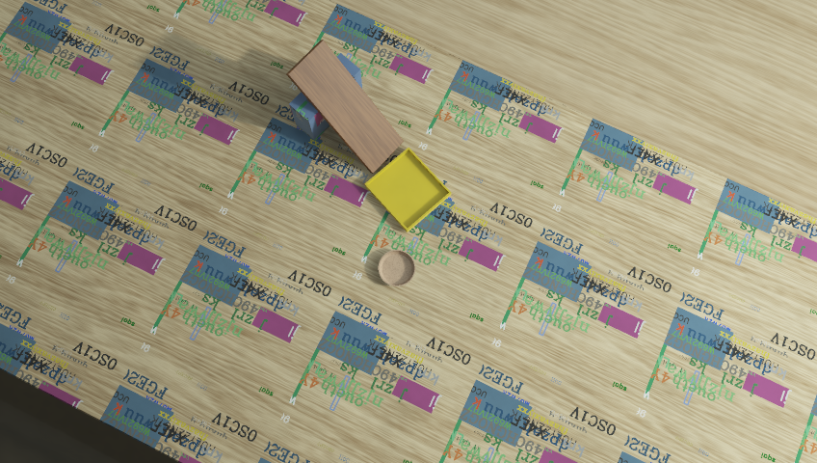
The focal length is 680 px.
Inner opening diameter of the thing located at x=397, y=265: 4.9 cm
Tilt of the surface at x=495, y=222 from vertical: 90 deg
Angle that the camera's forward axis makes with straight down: 14 deg
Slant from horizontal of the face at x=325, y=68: 39 deg
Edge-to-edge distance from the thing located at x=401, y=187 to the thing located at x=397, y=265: 2.9 cm
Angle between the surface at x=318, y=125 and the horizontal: 90 deg
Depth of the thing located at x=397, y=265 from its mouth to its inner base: 0.8 cm
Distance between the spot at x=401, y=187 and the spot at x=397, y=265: 11.3 cm
